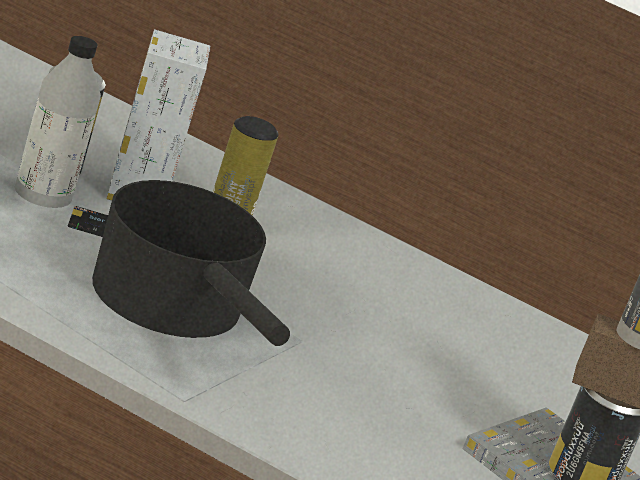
Measured from the camera, the pot located at 177,280 is 7ft away.
Measured in 3D, the distance from the pot located at 177,280 to the box located at 160,110 is 1ft.
The distance separating the bottle located at 60,128 and the spot at 157,442 is roughly 5ft.
